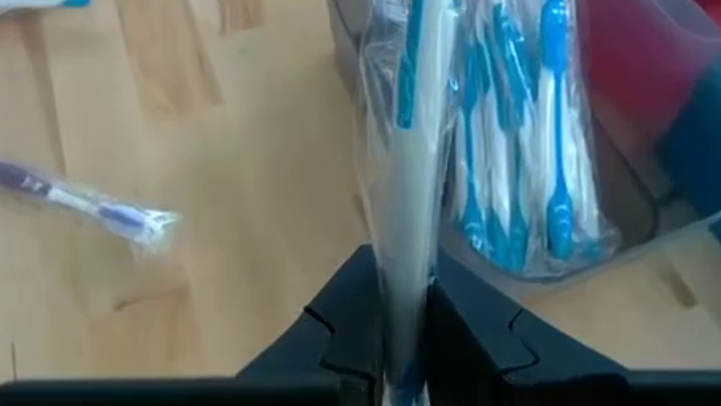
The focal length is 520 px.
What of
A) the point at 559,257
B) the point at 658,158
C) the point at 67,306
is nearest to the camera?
the point at 559,257

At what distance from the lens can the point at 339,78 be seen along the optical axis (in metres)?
0.29

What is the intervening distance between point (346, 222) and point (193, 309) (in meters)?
0.08

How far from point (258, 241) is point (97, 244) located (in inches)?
3.02

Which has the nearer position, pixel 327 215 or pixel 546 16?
pixel 546 16

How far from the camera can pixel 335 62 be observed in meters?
0.30

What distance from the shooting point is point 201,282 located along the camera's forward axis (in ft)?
0.79

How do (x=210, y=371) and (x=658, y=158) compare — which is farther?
(x=658, y=158)

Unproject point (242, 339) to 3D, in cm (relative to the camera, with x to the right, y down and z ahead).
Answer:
(-5.2, 6.0, 23.1)

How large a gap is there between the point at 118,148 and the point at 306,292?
127 mm

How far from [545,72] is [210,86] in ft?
0.58

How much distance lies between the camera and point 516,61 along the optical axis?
22.9cm

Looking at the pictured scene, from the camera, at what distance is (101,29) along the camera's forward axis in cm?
30.6

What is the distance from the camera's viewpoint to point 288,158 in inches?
10.66

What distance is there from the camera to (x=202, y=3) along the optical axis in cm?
31.6

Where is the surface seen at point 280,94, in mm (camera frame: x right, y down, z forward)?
(-45, -61, 288)

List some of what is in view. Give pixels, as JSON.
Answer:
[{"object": "wrapped blue toothbrush", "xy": [414, 91]}]

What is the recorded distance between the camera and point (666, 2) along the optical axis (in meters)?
0.23
